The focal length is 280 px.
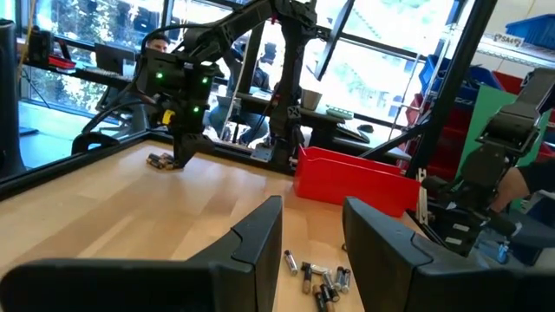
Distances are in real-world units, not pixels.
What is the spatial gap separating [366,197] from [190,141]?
400 mm

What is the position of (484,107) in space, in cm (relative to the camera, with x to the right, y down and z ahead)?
(90.4, -23.0, 123.0)

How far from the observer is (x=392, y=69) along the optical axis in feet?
10.765

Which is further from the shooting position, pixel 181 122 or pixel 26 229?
pixel 181 122

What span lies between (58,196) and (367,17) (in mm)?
3543

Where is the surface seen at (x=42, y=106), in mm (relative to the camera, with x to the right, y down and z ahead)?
(-2839, -632, 3328)

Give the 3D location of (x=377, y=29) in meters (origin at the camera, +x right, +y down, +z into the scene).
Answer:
(1.140, -1.517, 3.259)

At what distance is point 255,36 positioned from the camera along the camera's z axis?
1.085 meters

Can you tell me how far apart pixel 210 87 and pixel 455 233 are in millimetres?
748

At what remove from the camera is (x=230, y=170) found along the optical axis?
2.231 feet

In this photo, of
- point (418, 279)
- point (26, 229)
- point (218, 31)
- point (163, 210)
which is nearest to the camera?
point (418, 279)

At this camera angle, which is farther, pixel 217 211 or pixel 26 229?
pixel 217 211

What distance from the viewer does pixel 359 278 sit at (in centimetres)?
8.6

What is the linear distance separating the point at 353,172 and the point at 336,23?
624mm

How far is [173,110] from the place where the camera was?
0.520m

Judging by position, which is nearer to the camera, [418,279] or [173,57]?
[418,279]

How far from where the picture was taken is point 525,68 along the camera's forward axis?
235.6cm

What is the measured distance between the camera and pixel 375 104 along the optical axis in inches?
133.42

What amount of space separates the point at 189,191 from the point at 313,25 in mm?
450

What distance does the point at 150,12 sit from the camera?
315.5 centimetres

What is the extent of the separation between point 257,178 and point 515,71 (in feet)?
9.148

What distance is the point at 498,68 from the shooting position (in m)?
2.388

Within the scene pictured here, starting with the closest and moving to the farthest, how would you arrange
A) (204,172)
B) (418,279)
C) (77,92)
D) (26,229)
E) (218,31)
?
1. (418,279)
2. (26,229)
3. (218,31)
4. (204,172)
5. (77,92)
